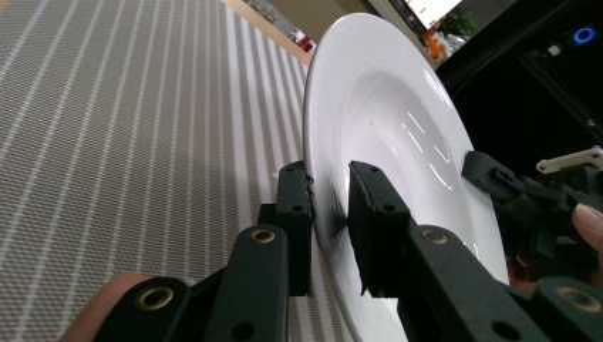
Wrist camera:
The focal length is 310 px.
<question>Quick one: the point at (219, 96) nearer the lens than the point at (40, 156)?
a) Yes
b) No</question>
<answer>b</answer>
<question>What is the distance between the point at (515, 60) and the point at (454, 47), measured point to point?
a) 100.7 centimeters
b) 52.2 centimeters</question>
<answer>a</answer>
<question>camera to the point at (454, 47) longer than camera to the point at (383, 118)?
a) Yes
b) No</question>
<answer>a</answer>
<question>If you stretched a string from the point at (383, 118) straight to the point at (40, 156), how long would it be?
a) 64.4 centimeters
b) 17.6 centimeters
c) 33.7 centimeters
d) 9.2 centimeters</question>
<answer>b</answer>
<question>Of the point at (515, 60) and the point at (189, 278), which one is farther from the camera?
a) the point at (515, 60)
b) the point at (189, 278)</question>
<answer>a</answer>
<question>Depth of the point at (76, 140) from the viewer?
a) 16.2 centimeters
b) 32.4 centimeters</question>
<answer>a</answer>
